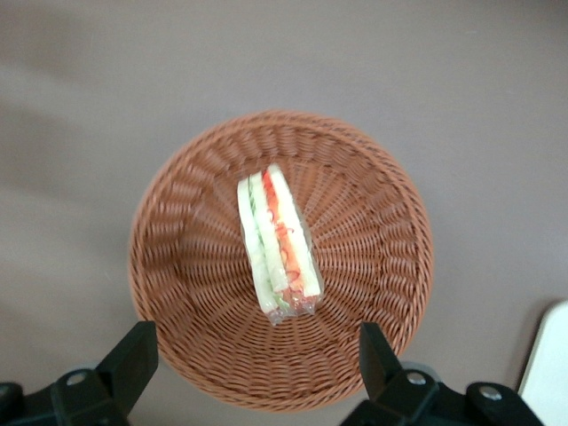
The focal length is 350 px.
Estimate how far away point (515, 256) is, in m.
0.396
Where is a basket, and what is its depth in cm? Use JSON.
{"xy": [359, 203], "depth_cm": 37.3}
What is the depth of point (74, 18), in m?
0.363
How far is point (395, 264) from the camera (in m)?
0.361
